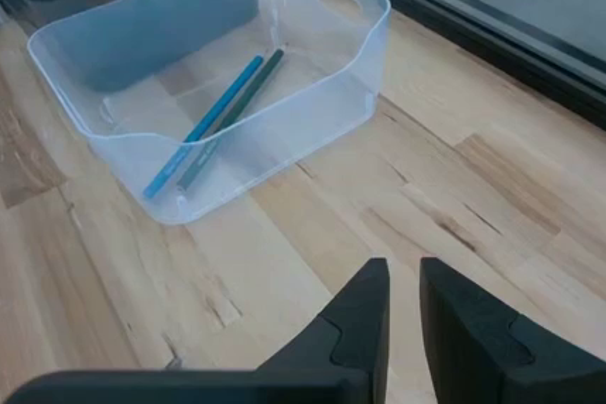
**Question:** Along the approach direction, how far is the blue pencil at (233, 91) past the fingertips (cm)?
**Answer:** Moving straight along its axis, the tool tip reaches the level of the blue pencil at (233, 91) after 26.2 centimetres.

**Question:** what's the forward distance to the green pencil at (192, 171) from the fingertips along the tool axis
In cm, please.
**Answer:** The fingertips would draw level with the green pencil at (192, 171) after a forward move of 15.0 centimetres.

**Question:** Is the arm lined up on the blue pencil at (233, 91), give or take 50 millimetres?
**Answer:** no

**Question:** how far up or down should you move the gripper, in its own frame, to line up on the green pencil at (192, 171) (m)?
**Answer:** In gripper coordinates, the vertical correction needed to align with the green pencil at (192, 171) is 0.022 metres down.

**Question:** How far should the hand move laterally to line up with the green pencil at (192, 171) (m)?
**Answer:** Compared with the fingertips, the green pencil at (192, 171) sits off to the side by 0.105 metres to the left.

